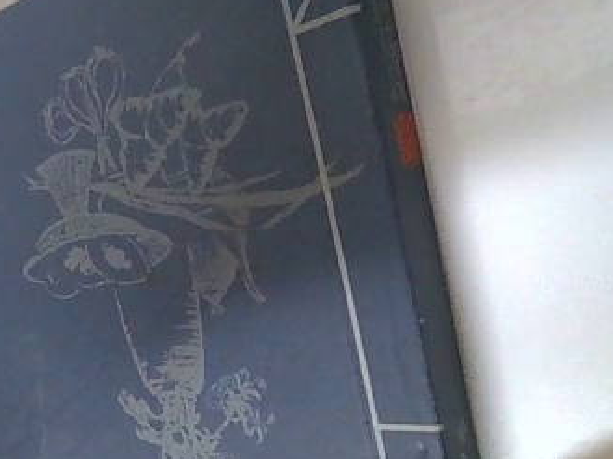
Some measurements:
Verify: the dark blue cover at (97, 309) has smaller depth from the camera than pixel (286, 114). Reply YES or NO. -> NO
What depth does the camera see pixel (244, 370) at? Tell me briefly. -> Approximately 0.101 metres.
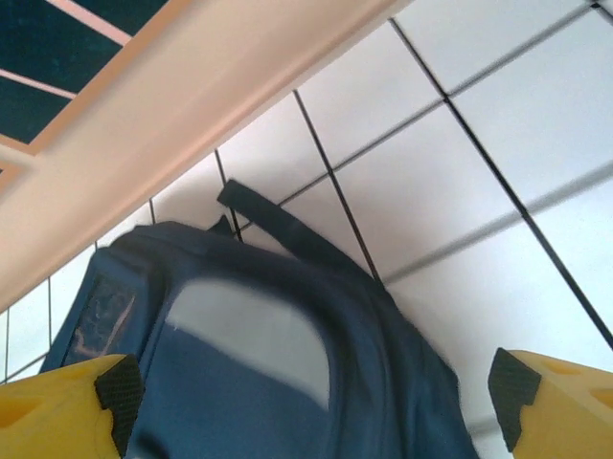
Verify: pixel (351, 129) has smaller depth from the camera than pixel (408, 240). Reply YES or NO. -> NO
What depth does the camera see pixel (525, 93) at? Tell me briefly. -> Approximately 0.243 metres.
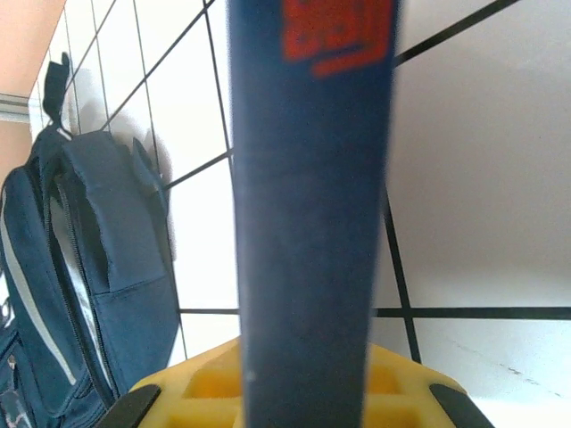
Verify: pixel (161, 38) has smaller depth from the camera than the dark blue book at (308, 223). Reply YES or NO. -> NO
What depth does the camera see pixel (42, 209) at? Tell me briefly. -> Approximately 0.299 metres.
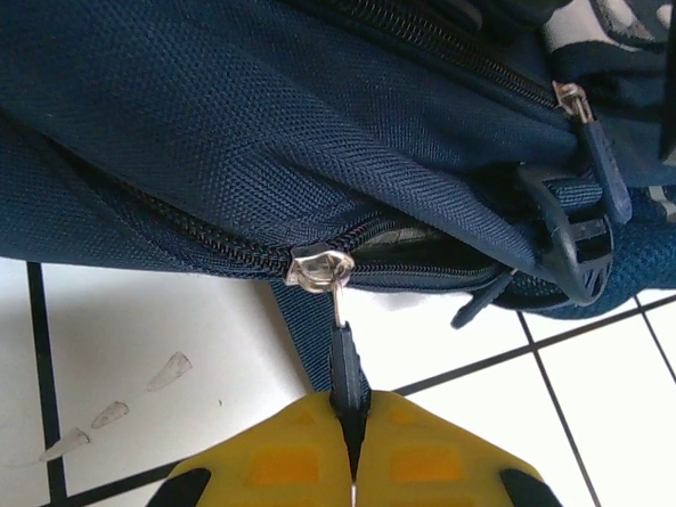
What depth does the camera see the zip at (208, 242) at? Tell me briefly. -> Approximately 0.086 metres.
